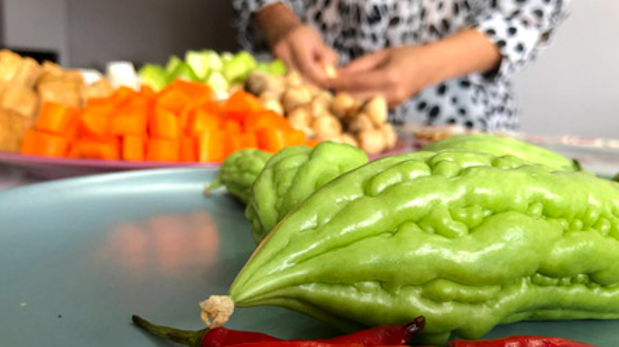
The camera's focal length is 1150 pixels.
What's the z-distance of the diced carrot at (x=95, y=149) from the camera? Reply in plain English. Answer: It's about 26.1 inches away.
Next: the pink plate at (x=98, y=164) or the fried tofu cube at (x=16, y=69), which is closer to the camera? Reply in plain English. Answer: The pink plate is closer to the camera.
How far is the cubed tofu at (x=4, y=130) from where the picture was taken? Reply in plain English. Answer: That's 26.8 inches.
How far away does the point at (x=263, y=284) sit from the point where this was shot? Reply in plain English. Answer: It's about 15.7 inches away.
